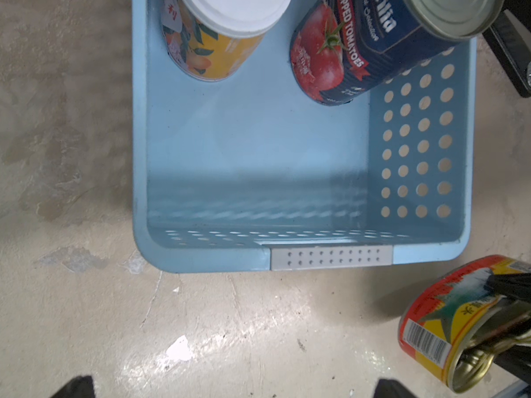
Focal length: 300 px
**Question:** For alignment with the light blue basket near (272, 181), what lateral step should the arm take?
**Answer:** 2.5 centimetres to the right

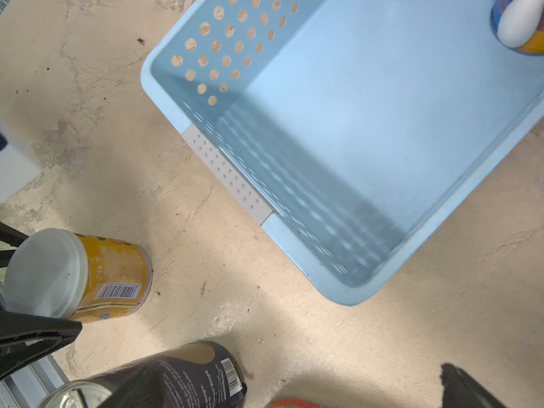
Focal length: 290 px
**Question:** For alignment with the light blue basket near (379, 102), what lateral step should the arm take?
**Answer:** 6.5 centimetres to the right

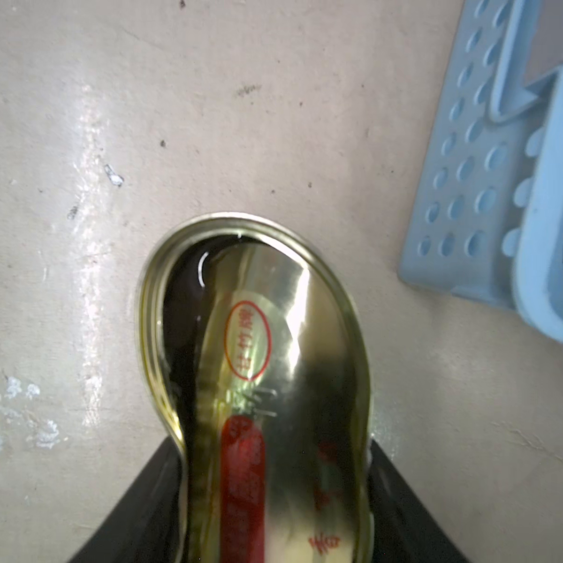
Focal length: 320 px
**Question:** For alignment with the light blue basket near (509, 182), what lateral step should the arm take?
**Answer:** 9.0 centimetres to the right

